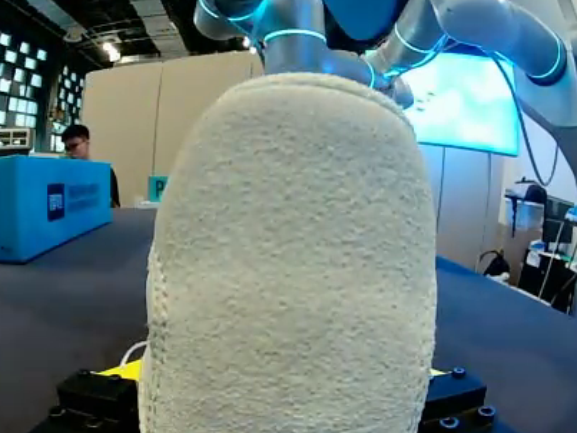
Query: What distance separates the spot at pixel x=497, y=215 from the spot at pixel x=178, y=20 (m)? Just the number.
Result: 5.34
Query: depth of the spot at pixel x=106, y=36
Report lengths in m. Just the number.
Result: 4.21
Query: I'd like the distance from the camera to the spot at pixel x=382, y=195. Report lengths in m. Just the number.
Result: 0.06
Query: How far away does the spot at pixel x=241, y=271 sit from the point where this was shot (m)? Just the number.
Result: 0.05
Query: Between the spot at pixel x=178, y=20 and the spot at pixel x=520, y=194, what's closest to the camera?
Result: spot at pixel x=520, y=194
